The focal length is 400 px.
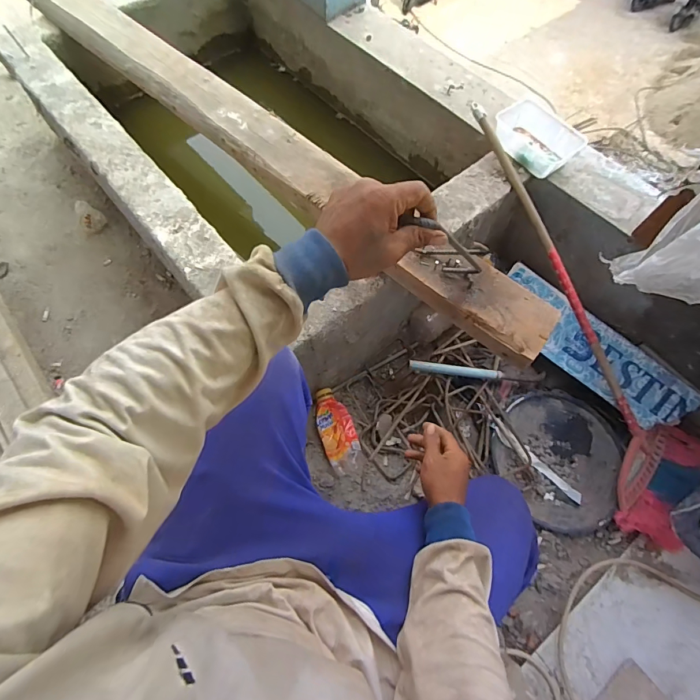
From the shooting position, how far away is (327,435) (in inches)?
34.27

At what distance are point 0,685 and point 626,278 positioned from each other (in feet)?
2.255

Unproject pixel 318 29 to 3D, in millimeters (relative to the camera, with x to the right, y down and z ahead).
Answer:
(-85, -866, 1070)

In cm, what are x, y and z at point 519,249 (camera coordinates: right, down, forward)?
(42.0, -24.9, 98.2)

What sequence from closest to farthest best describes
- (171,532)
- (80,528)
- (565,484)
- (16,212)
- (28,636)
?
(28,636)
(80,528)
(171,532)
(565,484)
(16,212)

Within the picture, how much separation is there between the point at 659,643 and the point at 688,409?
1.504ft

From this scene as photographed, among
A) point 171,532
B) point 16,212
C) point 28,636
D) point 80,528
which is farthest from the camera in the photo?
point 16,212

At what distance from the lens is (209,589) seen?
46.3 cm

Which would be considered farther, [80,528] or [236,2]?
[236,2]

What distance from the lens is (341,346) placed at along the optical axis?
2.646 ft

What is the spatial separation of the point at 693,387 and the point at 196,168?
1.558 meters

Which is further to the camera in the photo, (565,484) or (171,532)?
(565,484)

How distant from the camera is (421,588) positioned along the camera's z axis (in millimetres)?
487

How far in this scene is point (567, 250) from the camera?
35.43 inches

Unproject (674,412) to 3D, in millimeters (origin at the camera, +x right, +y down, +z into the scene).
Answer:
(692, 134, 845)

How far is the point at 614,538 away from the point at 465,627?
58.7 cm

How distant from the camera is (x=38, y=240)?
3.642ft

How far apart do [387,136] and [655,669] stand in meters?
1.329

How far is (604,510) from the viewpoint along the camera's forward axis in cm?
82.1

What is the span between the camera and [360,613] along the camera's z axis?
1.562 ft

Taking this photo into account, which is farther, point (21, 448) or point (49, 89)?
point (49, 89)

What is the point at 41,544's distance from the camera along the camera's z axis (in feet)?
0.715

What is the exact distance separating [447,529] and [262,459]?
260 millimetres
